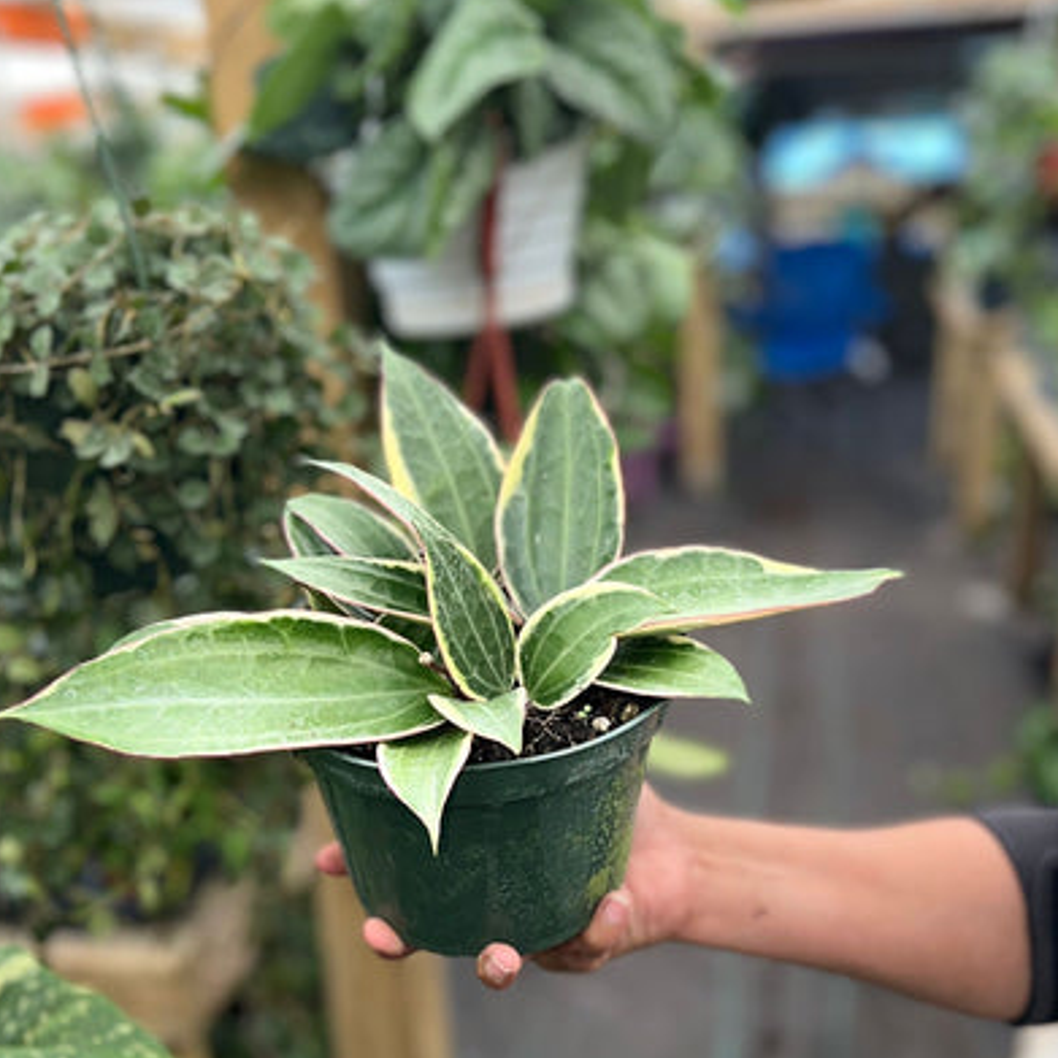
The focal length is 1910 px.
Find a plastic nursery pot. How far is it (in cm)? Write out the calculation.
Location: (493, 842)
Edges: (350, 869), (631, 815)
Apparent span = √((631 − 350)² + (869 − 815)²) = 286 px
True span ≈ 13.3 cm
Depth = focal length × true span / apparent span = 1910 × 13.3 / 286 = 88.8 cm
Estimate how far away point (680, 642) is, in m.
0.87
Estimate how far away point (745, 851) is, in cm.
105.1
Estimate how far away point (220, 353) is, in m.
1.02
